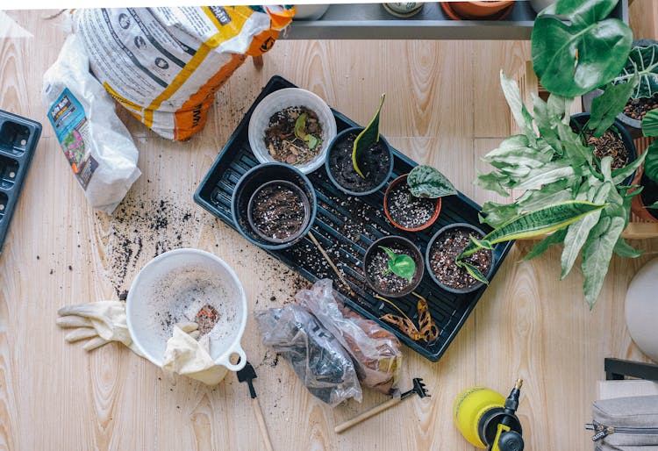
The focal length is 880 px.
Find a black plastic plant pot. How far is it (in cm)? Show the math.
Position in the image: (259, 185)
Edges: (241, 233), (300, 172)
Span in pixels = sqrt((300 - 241)**2 + (233 - 172)**2) = 85 px
Real span ~ 14.9 cm
Depth = focal length * real span / span in pixels = 880 * 14.9 / 85 = 154.3 cm
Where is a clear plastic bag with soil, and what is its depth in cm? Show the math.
Position in the image: (311, 353)
Edges: (268, 309), (359, 401)
Span in pixels = sqrt((359 - 268)**2 + (401 - 309)**2) = 129 px
Real span ~ 22.7 cm
Depth = focal length * real span / span in pixels = 880 * 22.7 / 129 = 154.9 cm
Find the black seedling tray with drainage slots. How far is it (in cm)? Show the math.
Position in the image: (352, 234)
Edges: (220, 153), (470, 311)
Span in pixels = sqrt((470 - 220)**2 + (311 - 153)**2) = 296 px
Real span ~ 52.9 cm
Depth = focal length * real span / span in pixels = 880 * 52.9 / 296 = 157.3 cm
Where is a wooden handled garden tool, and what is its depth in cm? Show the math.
Position in the image: (385, 405)
Edges: (334, 431), (424, 385)
Span in pixels = sqrt((424 - 334)**2 + (431 - 385)**2) = 101 px
Real span ~ 18.1 cm
Depth = focal length * real span / span in pixels = 880 * 18.1 / 101 = 157.7 cm
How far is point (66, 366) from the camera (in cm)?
161.5
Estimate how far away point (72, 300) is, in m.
1.622
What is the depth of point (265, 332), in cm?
157.8
